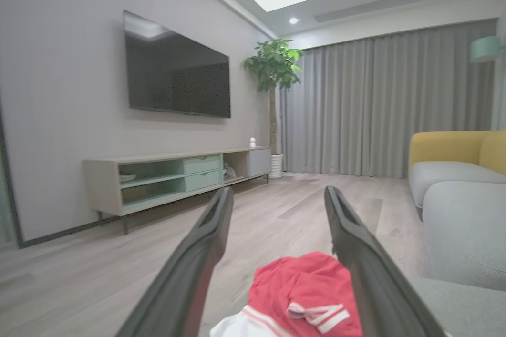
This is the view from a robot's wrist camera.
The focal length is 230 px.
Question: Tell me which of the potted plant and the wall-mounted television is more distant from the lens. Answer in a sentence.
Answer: From the camera's viewpoint, the farther of the potted plant and the wall-mounted television is the potted plant.

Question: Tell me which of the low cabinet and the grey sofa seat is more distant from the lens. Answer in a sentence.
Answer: From the camera's viewpoint, the farther of the low cabinet and the grey sofa seat is the low cabinet.

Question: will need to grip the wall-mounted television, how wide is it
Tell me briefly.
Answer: In reality, the wall-mounted television is 0.73 m wide.

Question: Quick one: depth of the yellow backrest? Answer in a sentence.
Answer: In camera coordinates, the yellow backrest has a depth of 1.88 m.

